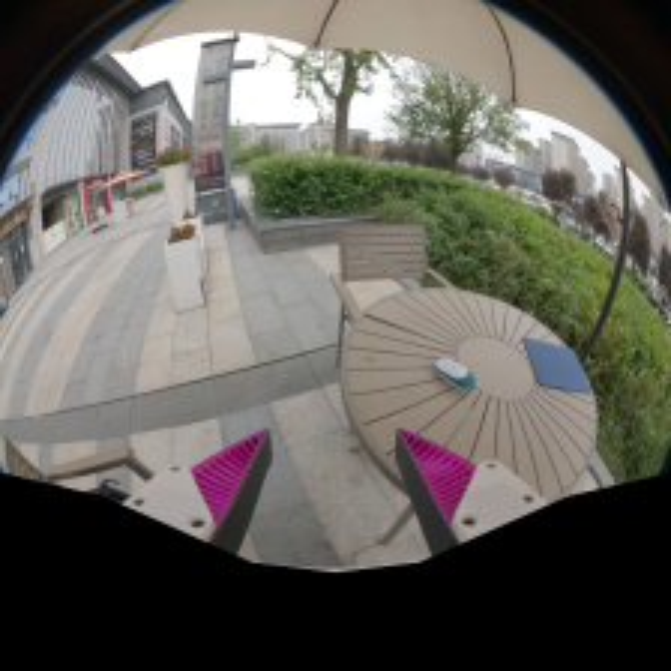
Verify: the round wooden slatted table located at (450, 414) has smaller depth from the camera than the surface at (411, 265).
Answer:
yes
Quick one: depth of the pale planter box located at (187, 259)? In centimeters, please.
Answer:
183.2 cm
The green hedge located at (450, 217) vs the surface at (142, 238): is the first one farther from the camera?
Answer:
no
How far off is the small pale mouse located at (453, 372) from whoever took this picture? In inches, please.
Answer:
20.8 in
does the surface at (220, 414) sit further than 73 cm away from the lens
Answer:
yes
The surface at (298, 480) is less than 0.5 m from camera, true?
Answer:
no
